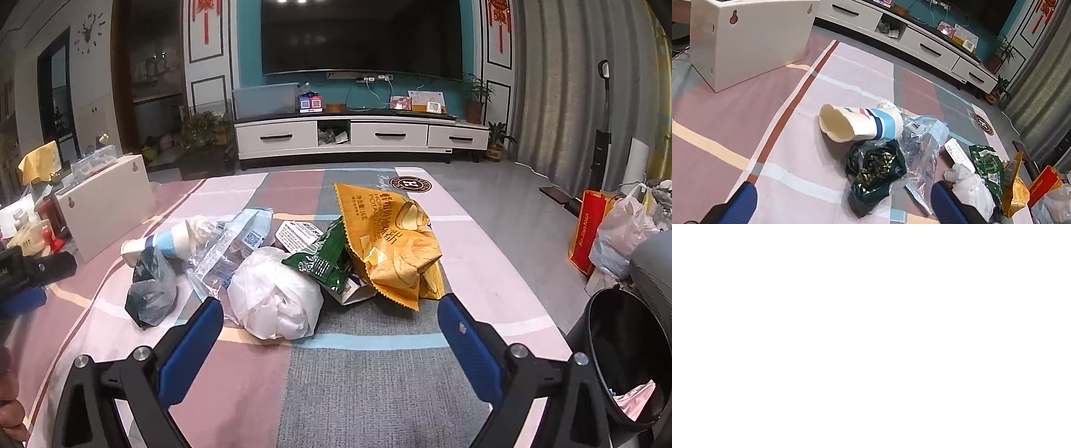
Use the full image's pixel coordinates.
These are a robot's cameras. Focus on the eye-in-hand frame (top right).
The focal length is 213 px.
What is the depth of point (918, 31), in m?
1.67
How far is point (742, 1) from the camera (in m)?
0.19
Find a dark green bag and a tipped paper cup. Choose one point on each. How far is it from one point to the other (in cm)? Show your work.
Dark green bag: pixel (873, 172), depth ≈ 19.6 cm
Tipped paper cup: pixel (861, 124), depth ≈ 21.3 cm
Offset across the image ≈ 4.7 cm
Depth offset = 21.3 − 19.6 = 1.7 cm
Distance = √(offset across the image² + depth offset²) = √(4.7² + 1.7²) = 5.0 cm
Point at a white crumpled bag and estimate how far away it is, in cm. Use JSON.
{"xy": [972, 188], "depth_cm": 21.0}
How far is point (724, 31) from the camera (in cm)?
19.5
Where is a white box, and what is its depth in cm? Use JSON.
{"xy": [750, 29], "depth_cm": 22.9}
